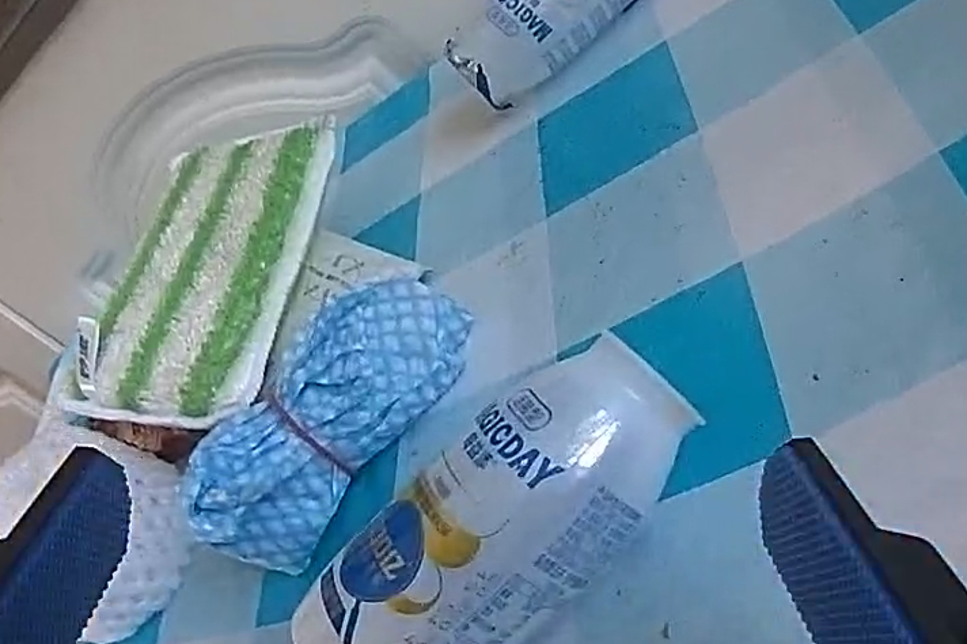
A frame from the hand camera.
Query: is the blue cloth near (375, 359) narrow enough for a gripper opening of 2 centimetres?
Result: No
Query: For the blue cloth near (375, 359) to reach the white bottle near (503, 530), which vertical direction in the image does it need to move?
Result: Down
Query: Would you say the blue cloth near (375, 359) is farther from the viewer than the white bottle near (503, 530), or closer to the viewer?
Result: Farther
